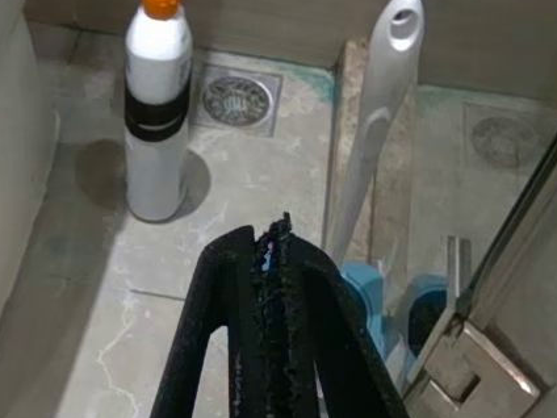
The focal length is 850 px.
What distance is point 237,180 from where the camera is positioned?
3.100 ft

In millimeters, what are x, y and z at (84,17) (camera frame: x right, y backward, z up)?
(-239, -1036, 230)

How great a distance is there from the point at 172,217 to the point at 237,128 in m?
0.152

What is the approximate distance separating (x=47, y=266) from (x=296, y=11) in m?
0.412

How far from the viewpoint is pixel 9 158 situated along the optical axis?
79.1 cm

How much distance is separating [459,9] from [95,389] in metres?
0.529

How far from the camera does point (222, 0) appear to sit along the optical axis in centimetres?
100.6

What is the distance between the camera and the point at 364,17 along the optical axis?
3.312 feet

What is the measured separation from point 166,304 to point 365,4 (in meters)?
0.415

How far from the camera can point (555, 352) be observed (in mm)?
398

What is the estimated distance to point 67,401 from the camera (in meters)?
0.757

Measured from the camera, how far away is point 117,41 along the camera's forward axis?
1.056 m

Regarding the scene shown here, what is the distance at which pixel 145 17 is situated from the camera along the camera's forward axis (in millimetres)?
724

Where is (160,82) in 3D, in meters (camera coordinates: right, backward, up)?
(-0.104, -0.737, 0.108)

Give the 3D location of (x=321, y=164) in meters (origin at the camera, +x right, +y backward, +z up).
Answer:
(0.042, -0.977, 0.048)

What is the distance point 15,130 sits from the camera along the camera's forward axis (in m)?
0.799
